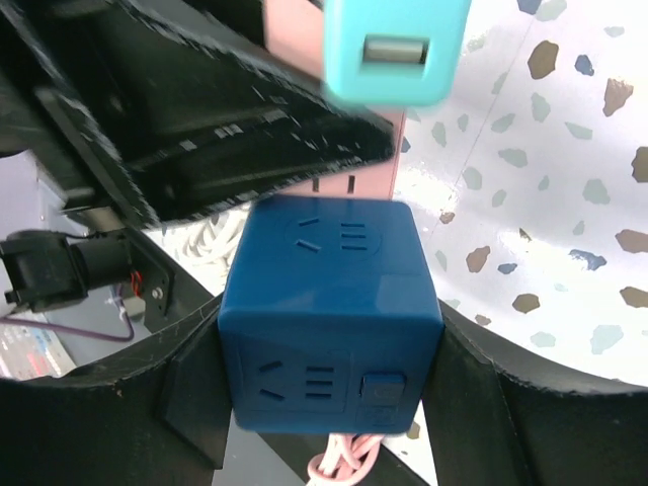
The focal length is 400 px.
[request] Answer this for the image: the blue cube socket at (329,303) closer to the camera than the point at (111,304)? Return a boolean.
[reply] True
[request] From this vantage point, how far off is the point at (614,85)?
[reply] The point at (614,85) sits about 198 mm away.
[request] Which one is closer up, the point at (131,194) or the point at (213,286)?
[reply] The point at (131,194), it seems.
